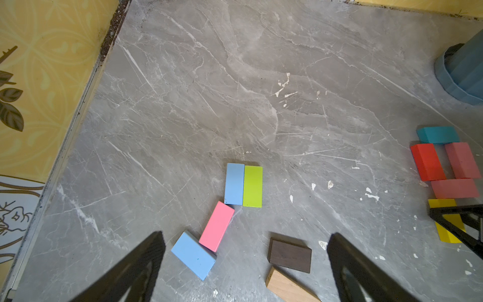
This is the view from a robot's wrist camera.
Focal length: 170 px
(1) Report the depth value at the dark brown block near (287, 255).
Solution: About 9.6 in.
(2) Is the green block near (253, 172) small enough across to fit a 2 in opening?
Solution: yes
(3) From end to end, how long is the dark brown block near (287, 255)?
Solution: It's about 2.4 in long.
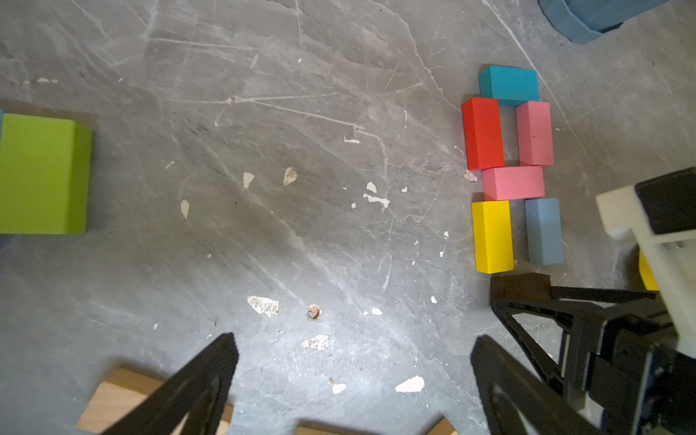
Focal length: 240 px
(4) Report the depth value at the yellow block near (491, 212).
Solution: About 8.7 in.
(5) Is the yellow block near (491, 212) small enough across to fit a 3.1 in opening?
Solution: yes
